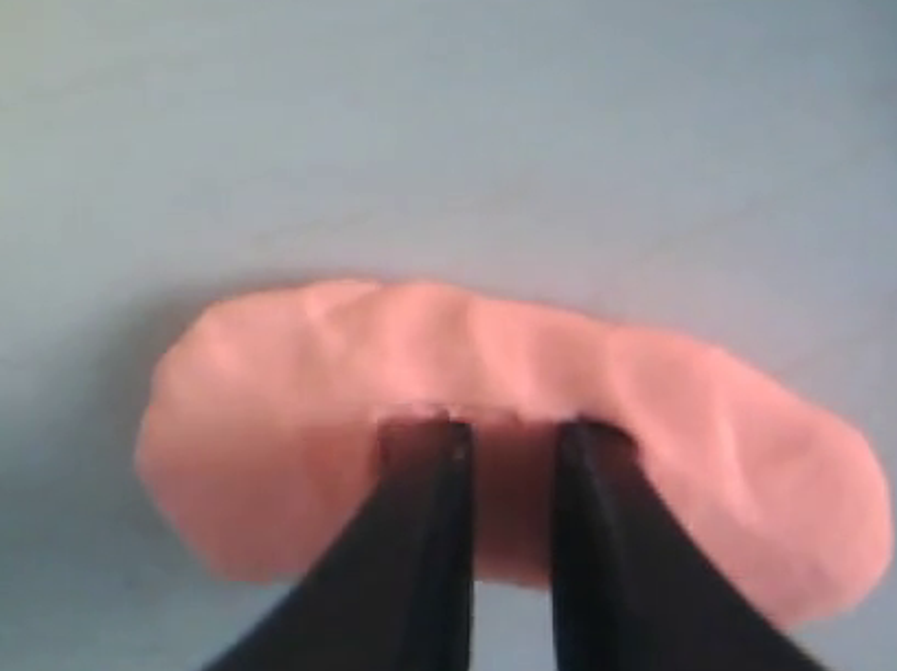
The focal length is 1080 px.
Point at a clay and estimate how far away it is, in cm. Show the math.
Pixel: (277, 397)
Edge pixels: (507, 579), (530, 306)
Size in the image = √((530 − 507)² + (579 − 306)²) = 274 px
Physical size ≈ 3.0 cm
Distance from the camera = focal length × physical size / size in the image = 1080 × 3.0 / 274 = 11.8 cm
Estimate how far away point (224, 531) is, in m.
0.124
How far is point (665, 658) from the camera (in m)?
0.073
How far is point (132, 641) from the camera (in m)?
0.160
